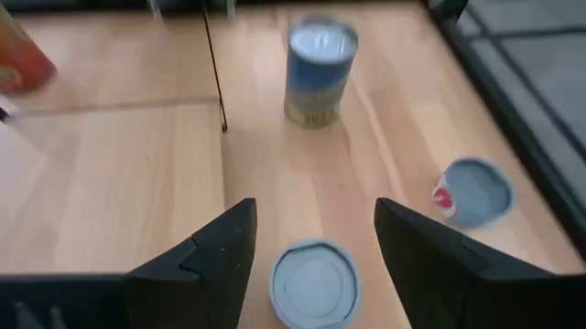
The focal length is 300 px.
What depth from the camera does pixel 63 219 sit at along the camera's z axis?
0.765 ft

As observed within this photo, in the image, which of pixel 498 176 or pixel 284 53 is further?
pixel 284 53

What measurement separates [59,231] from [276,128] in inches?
8.74

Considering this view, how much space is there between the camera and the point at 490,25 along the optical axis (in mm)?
2076

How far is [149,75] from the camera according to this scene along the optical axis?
1.239ft

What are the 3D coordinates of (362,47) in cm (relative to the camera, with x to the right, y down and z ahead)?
(10.2, -17.0, 43.0)

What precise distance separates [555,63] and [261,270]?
2.484m

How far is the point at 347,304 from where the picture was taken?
204mm

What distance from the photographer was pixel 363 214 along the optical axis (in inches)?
11.70

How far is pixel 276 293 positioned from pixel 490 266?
6.65 inches

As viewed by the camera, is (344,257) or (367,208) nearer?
(344,257)

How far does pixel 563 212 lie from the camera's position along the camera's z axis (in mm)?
300

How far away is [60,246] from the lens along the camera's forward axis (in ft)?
0.730

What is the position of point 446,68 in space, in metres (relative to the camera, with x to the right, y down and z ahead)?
(0.216, -0.134, 0.414)

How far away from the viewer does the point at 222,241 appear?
0.071 m

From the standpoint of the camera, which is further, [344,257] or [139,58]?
[139,58]

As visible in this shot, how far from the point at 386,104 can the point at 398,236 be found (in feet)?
1.030

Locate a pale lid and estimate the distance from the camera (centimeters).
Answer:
(316, 283), 21.0 centimeters
